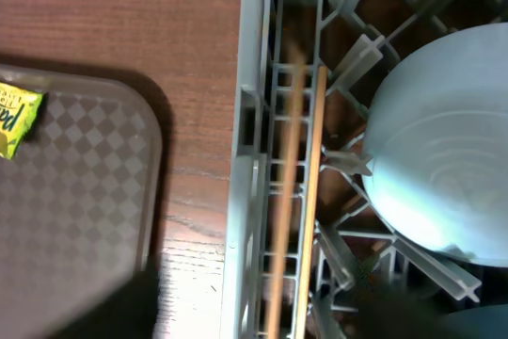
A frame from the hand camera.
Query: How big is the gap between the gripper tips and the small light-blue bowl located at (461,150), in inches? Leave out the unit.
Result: 4.0
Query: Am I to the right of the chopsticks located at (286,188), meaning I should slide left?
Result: No.
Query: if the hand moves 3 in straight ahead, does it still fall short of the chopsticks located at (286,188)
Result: Yes.
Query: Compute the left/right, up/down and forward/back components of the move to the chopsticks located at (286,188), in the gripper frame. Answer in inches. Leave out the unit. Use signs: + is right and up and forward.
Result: 1.0, -1.3, 4.8
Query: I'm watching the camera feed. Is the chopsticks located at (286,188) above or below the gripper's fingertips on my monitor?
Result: Above.
